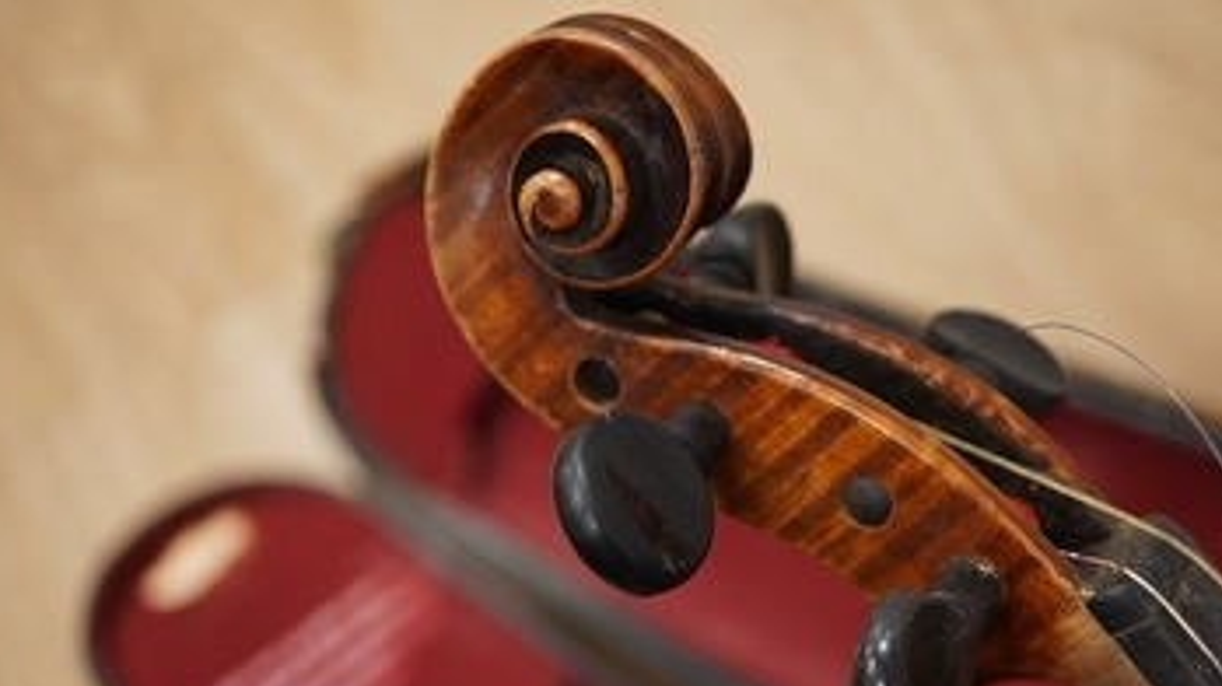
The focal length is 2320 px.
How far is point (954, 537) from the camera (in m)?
0.331
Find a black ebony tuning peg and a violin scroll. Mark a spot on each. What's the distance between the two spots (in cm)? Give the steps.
Black ebony tuning peg: pixel (919, 670), depth ~ 30.1 cm
Violin scroll: pixel (603, 148), depth ~ 30.7 cm
Difference across the image ~ 8.0 cm
Depth difference = 30.7 - 30.1 = 0.6 cm
Distance = sqrt(difference across the image**2 + depth difference**2) = sqrt(8.0**2 + 0.6**2) = 8.0 cm
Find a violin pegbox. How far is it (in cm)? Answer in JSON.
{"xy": [723, 372], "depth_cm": 33.6}
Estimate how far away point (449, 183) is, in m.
0.333
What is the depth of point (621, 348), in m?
0.342
